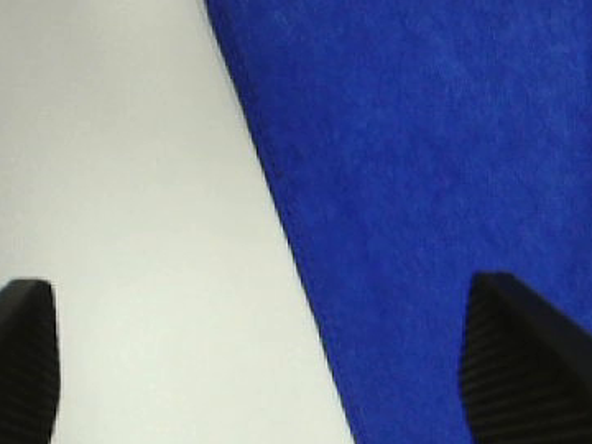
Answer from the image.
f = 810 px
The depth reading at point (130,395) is 241 mm.
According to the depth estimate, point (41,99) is 213 mm from the camera.
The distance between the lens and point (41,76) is 211 mm.
